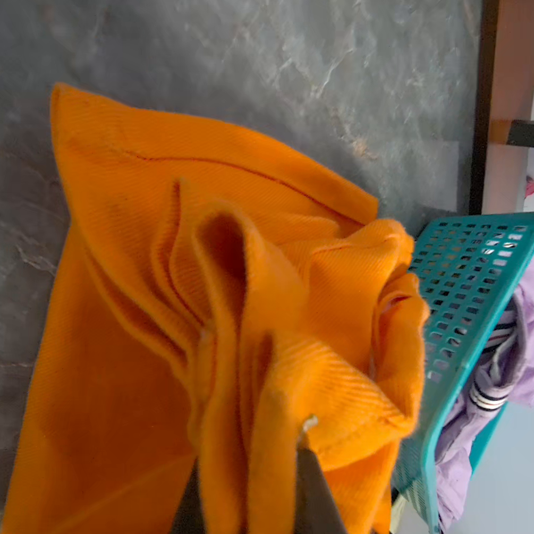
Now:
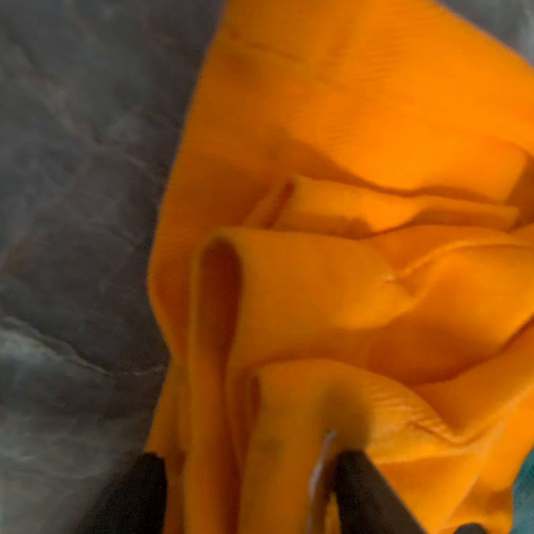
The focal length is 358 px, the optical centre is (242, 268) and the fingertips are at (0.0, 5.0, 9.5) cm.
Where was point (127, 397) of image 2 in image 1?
[18, 383]
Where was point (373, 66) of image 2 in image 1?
[150, 141]
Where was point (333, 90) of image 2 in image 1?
[135, 156]
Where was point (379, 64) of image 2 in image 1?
[152, 140]
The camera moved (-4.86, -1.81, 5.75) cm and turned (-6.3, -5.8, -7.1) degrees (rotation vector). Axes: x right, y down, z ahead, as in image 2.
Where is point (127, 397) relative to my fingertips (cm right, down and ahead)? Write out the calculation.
In image 1: (18, 383)
Lens distortion: small
Corrected for the turn = (18, 383) rotated by (6.3, 5.8, 7.1) degrees = (61, 312)
Shift in y = 312 - 397 = -85 px
Pixels from centre = 312 - 268 = 44 px
Depth = (focal length * move down - pixels from centre * move ahead) / shift = (358 * (-1.81) - 44 * 5.75) / (-85) = (-647.98 - 253) / (-85) = -900.98 / (-85) = 10.6 cm
Right of the camera: about -3.4 cm
Down from the camera: about 3.6 cm
From the fingertips = (right, down, depth) - fingertips = (-3.4, 3.6, 10.6) - (0.0, 5.0, 9.5) = (-3.4, -1.4, 1.1) cm
If I closed now, would that point be between the fingertips? no
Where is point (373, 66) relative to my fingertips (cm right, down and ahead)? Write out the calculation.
In image 1: (150, 141)
Lens distortion: small
Corrected for the turn = (150, 141) rotated by (6.3, 5.8, 7.1) degrees = (203, 89)
Shift in x = 203 - 373 = -170 px
Pixels from centre = 203 - 242 = -39 px
Depth = (focal length * move right - pixels from centre * move ahead) / shift = (358 * (-4.86) - (-39) * 5.75) / (-170) = (-1739.88 - (-224.25)) / (-170) = -1515.63 / (-170) = 8.9 cm
Right of the camera: about 3.3 cm
Down from the camera: about -4.7 cm
From the fingertips = (right, down, depth) - fingertips = (3.3, -4.7, 8.9) - (0.0, 5.0, 9.5) = (3.3, -9.7, -0.6) cm
If I closed now, would that point be between the fingertips? no
